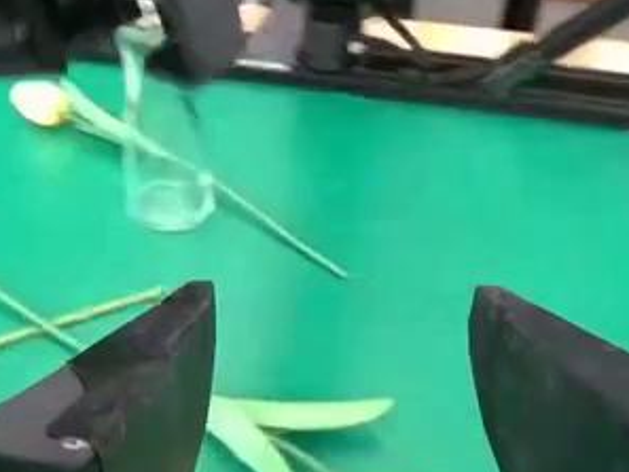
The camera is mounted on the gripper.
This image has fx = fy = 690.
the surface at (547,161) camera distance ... 0.553 metres
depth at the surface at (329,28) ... 0.594 metres
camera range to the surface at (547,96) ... 0.603 metres
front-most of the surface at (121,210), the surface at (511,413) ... the surface at (511,413)
